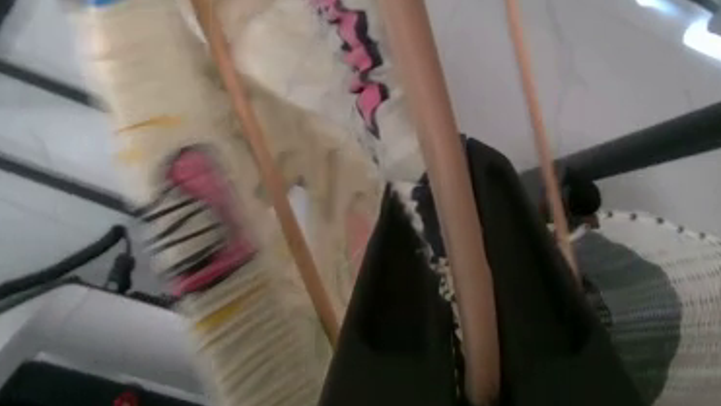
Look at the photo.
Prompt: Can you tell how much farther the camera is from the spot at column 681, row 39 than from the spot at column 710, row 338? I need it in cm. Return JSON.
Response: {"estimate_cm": 45.8}

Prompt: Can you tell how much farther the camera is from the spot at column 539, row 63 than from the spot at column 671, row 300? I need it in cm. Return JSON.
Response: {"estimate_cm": 32.0}

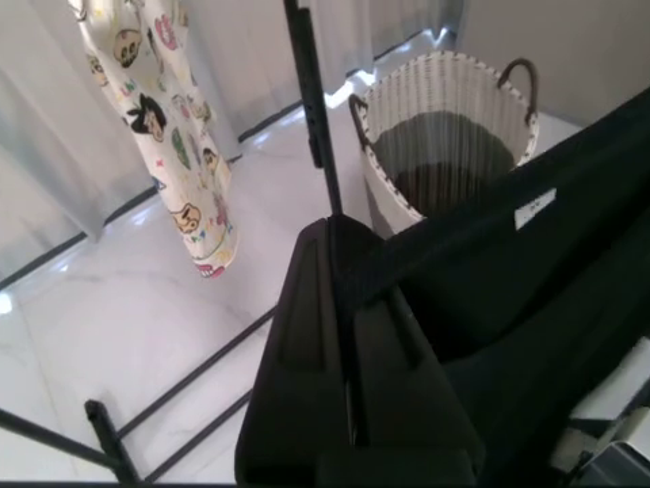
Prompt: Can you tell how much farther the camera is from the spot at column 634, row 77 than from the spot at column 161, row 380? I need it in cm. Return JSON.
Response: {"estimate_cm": 17.7}

